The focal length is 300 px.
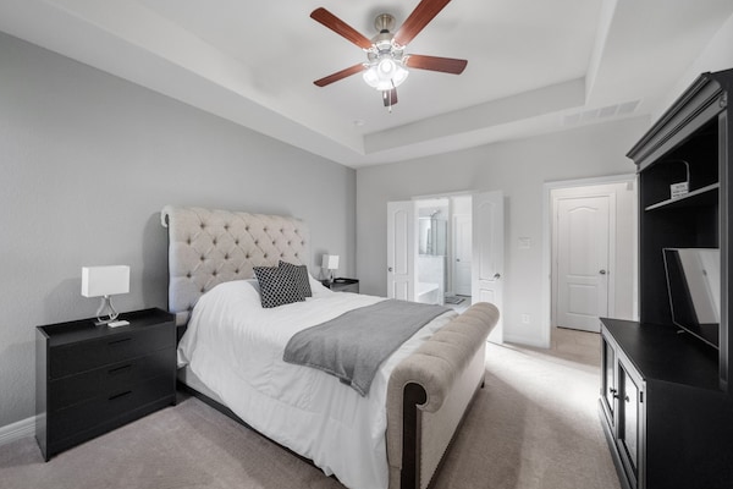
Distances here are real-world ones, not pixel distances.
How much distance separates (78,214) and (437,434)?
9.39 feet

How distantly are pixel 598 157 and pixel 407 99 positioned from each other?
87.8 inches

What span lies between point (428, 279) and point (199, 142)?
17.7ft

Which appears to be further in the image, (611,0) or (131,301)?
(131,301)

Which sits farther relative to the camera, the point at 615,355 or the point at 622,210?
the point at 622,210

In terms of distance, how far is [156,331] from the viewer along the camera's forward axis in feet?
7.20

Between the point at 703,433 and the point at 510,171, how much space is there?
3.19 m

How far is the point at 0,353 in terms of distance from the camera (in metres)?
1.85

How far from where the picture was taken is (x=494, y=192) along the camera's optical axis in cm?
382

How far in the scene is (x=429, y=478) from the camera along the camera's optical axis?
4.99 ft

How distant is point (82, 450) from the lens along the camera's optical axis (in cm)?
182

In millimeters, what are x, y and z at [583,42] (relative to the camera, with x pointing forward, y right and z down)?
(2338, 1699, -1593)

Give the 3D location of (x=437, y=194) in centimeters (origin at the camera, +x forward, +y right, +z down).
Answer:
(437, 104, -74)

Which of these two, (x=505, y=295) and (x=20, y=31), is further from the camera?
(x=505, y=295)

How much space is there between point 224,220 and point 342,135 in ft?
6.34

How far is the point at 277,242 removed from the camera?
344 cm

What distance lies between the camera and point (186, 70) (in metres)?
2.25

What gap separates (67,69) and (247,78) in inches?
49.3

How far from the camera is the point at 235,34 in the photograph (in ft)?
7.41

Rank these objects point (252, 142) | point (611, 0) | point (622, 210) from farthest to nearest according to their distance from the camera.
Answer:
point (622, 210) > point (252, 142) > point (611, 0)

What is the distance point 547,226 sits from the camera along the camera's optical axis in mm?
3663

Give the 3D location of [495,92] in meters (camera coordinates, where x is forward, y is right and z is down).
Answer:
(3.11, 1.35, -1.60)

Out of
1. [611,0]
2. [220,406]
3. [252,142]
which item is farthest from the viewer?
[252,142]
